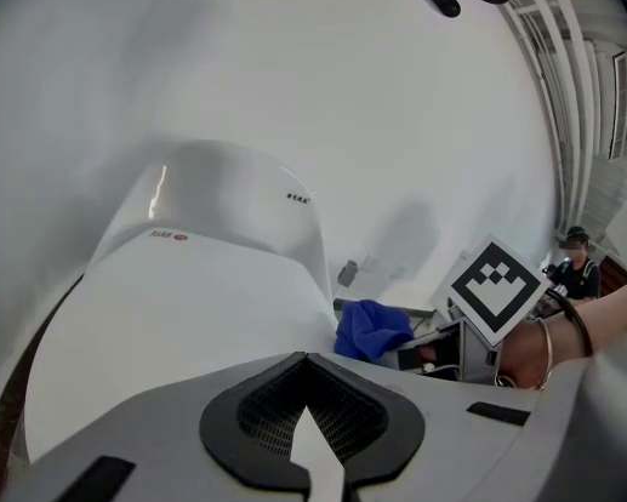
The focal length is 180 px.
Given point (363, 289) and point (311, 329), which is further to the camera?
point (363, 289)

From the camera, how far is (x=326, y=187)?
2.373 ft

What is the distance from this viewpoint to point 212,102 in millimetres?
455

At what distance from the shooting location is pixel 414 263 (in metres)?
1.108

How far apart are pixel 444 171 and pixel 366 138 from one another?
52.3cm

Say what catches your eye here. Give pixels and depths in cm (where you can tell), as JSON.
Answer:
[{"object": "lid", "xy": [176, 319], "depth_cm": 16.6}, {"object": "cloth", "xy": [374, 326]}]

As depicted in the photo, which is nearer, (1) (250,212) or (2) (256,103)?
(1) (250,212)

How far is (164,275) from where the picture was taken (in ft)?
0.647

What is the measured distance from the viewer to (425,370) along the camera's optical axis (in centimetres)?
13.3

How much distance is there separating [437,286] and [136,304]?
1.709m

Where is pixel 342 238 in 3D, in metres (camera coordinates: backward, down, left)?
(-0.863, -0.061, -0.138)

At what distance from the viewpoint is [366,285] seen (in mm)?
1077

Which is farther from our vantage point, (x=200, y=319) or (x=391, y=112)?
(x=391, y=112)

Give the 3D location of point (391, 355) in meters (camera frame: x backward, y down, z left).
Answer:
(-0.158, 0.102, -0.078)

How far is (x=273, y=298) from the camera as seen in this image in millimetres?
267

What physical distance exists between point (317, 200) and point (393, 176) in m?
0.377

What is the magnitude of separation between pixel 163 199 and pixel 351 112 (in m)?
0.679

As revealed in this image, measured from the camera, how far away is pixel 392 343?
0.536ft
